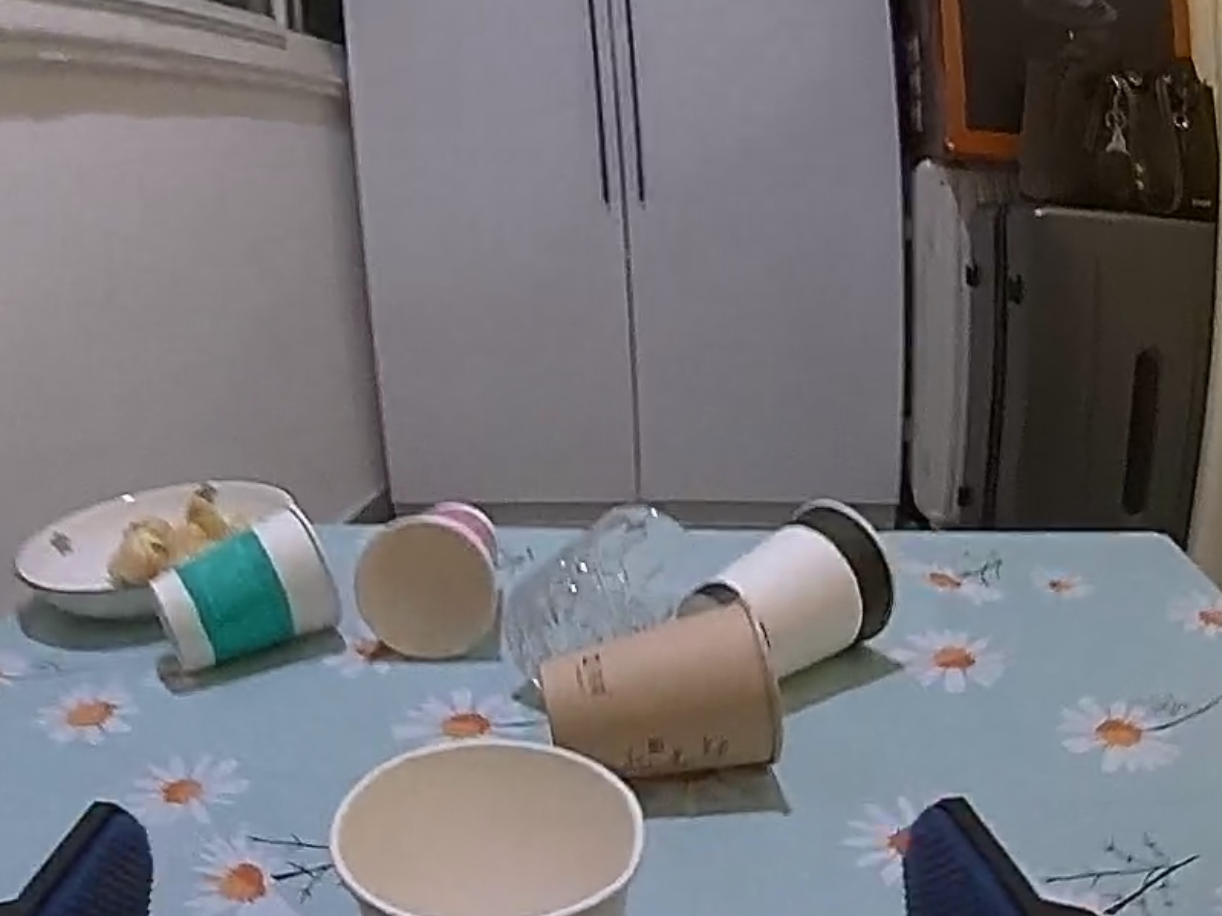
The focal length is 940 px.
Which way the blue daisy cloth near (x=1069, y=658) moves to reach the pink cup near (x=430, y=581), left or right in the image: left.
Carrying the black lid to the teal-banded cup near (x=247, y=594) means a horizontal move to the left in the frame.
Left/right direction to push the blue daisy cloth near (x=1069, y=658) to the brown paper cup near (x=664, y=704): left.
The way the black lid must go, vertically in the frame, to land at the brown paper cup near (x=664, y=704) is down.
